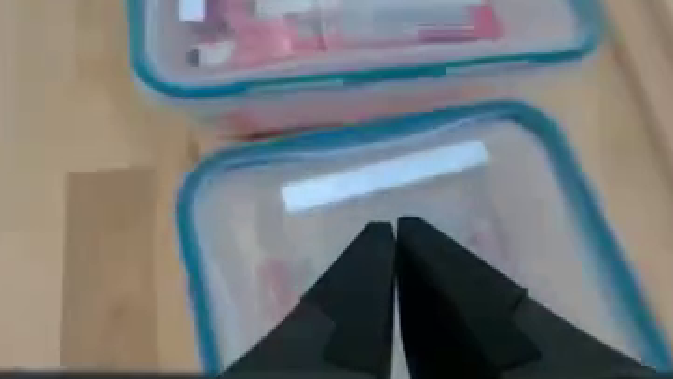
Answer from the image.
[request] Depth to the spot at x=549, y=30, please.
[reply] It's roughly 29.7 cm from the lens.
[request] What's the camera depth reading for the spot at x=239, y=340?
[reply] Approximately 29.1 cm.
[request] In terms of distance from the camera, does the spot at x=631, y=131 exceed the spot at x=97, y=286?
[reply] Yes
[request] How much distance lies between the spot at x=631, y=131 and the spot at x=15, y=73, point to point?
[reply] About 36.2 cm, straight-line.
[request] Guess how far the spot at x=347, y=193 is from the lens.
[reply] Around 32.9 cm.
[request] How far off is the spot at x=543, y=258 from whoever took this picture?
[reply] Its depth is about 32.8 cm.
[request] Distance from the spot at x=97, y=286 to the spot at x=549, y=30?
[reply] Roughly 25.2 cm.
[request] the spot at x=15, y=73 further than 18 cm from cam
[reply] Yes
